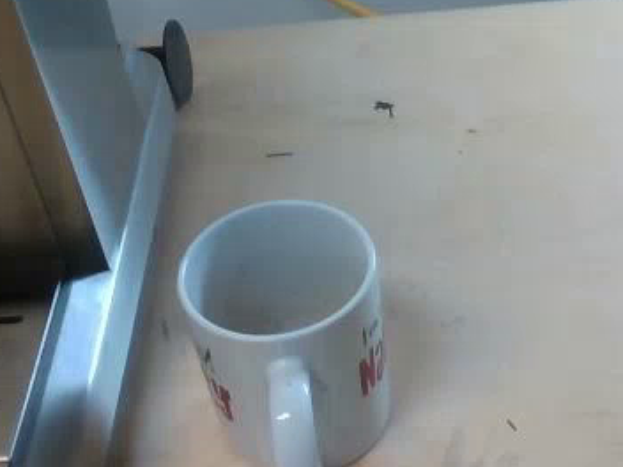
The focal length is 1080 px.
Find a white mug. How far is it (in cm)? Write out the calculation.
Position in the image: (280, 285)
Endpoints: (209, 387), (381, 333)
Apparent size = sqrt((381 - 209)^2 + (387 - 333)^2) = 180 px
Actual size: about 7.5 cm
Distance = focal length * actual size / apparent size = 1080 * 7.5 / 180 = 45.0 cm
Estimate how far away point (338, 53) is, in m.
0.698
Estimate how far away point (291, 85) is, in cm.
68.1
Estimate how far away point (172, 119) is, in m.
0.631
